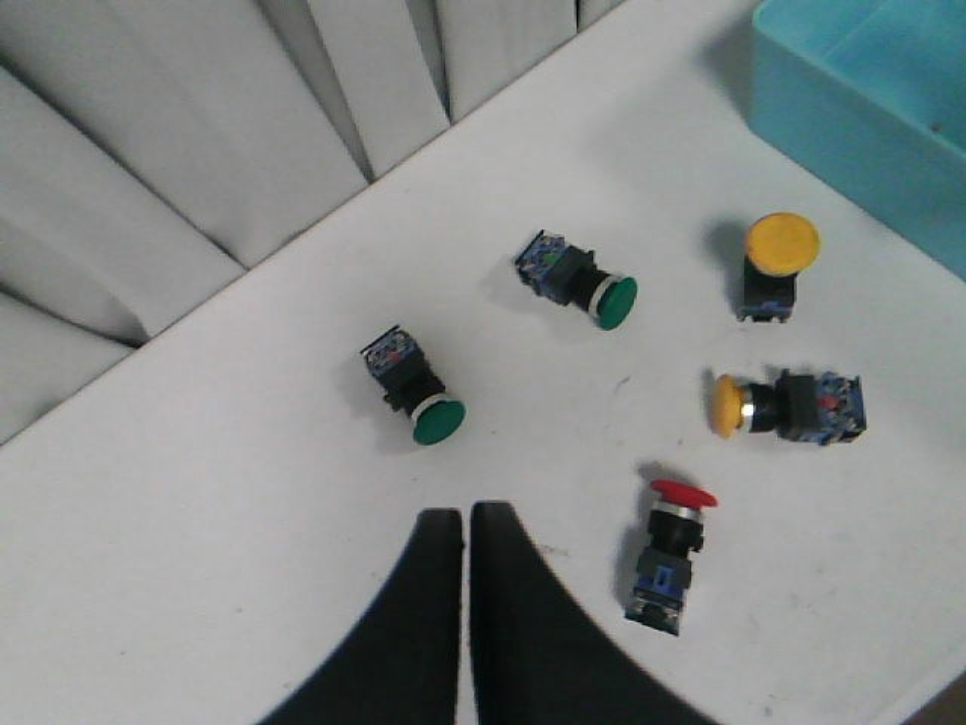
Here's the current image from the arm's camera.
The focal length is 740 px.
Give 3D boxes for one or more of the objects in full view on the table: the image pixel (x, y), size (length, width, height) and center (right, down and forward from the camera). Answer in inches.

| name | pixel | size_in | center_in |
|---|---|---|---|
| green and black button | [396, 360] | [3.2, 1.5, 1.4] | [-1.8, 0.7, 19.9] |
| green and black button | [557, 271] | [3.3, 1.6, 1.3] | [2.5, -2.1, 19.9] |

